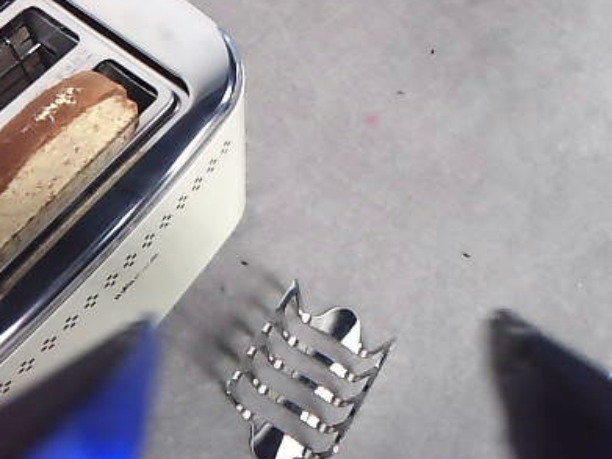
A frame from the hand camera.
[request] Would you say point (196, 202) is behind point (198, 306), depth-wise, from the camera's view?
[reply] nope
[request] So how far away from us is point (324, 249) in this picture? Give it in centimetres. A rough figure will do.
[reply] Maybe 53 cm.
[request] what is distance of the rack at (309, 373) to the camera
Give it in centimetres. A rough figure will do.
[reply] It's 49 cm away.
